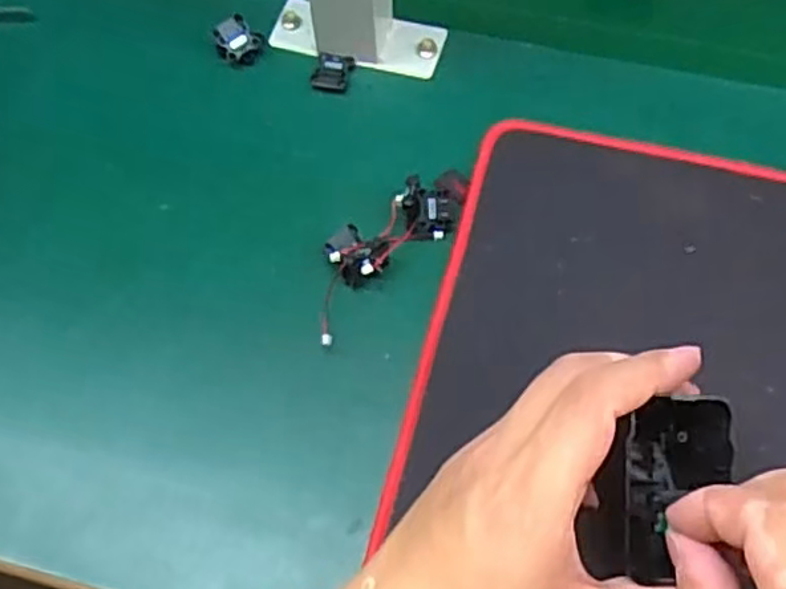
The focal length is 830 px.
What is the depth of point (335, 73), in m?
0.468
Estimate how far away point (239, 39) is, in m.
0.466
